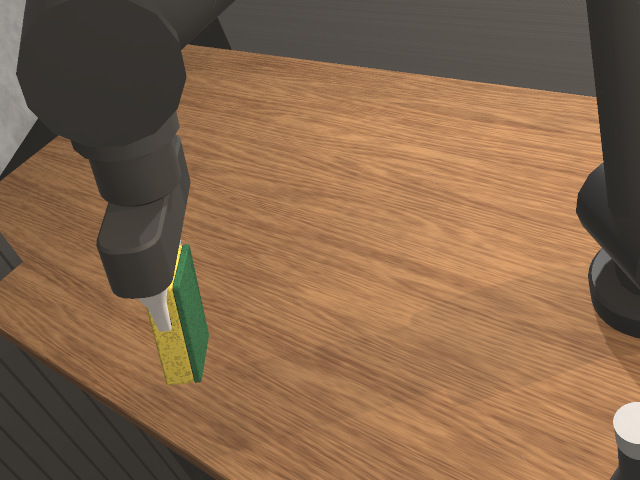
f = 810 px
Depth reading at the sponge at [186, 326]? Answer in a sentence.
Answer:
The sponge at [186, 326] lies at roughly 661 mm from the camera.
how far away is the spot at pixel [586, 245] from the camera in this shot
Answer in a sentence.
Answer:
The spot at pixel [586, 245] has a depth from the camera of 916 mm.
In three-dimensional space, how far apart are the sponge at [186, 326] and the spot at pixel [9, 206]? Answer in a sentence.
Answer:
Between the sponge at [186, 326] and the spot at pixel [9, 206], the distance is 895 mm.
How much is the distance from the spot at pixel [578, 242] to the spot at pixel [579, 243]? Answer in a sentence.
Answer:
The spot at pixel [578, 242] and the spot at pixel [579, 243] sit about 2 mm from each other.
